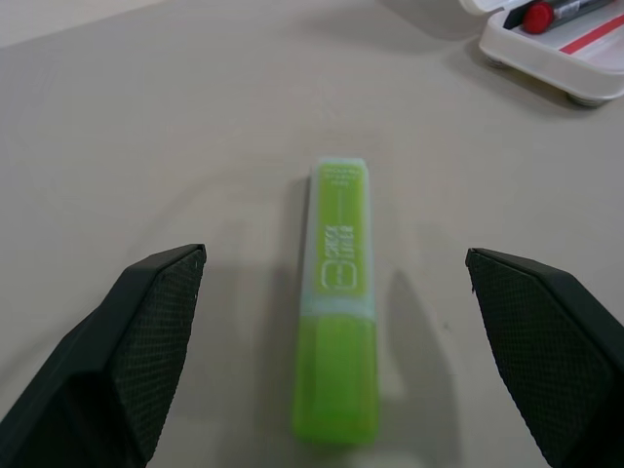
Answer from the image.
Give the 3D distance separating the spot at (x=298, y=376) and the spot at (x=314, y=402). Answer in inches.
0.3 inches
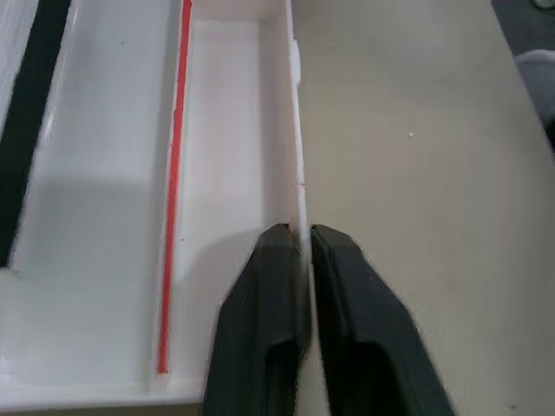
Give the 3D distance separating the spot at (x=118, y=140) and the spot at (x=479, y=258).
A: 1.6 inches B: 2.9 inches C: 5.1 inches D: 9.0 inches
C
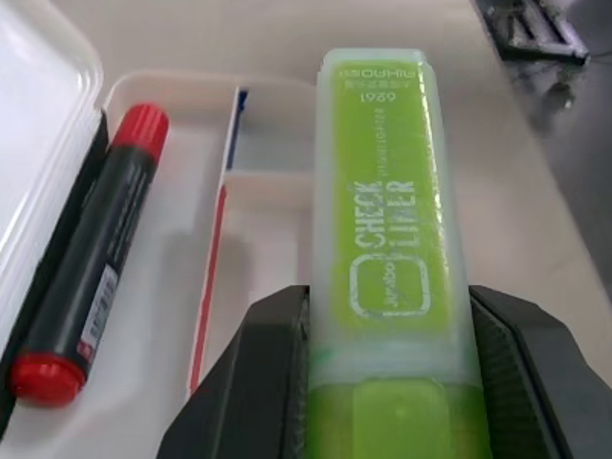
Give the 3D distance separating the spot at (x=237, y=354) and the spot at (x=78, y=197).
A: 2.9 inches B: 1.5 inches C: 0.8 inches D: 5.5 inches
D
